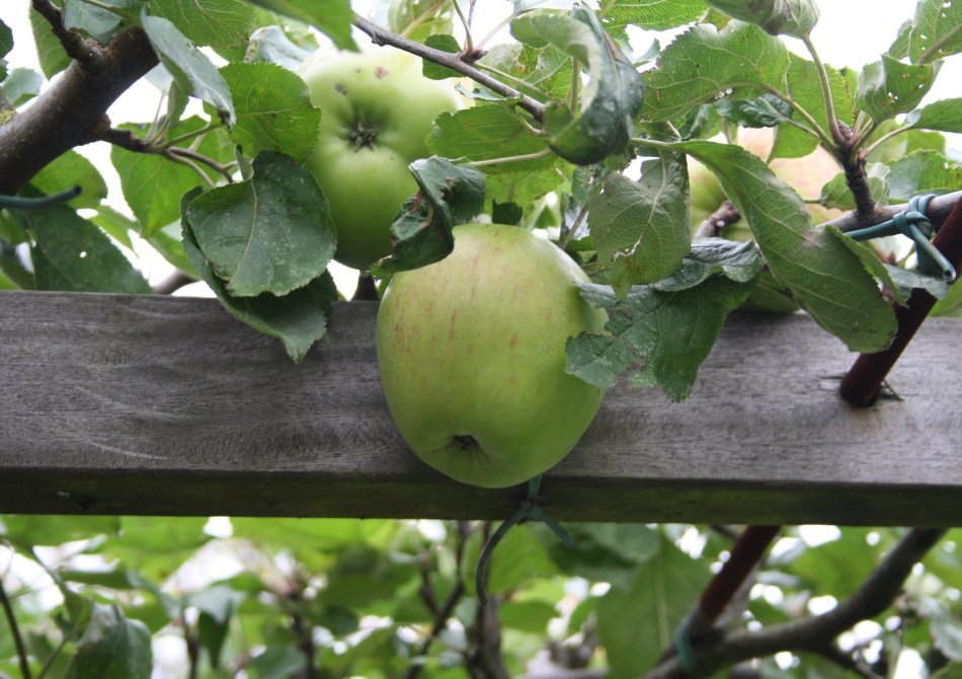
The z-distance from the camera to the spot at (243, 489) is 524 millimeters.
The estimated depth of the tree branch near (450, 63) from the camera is 494 millimeters.
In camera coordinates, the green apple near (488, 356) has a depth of 477 millimeters.
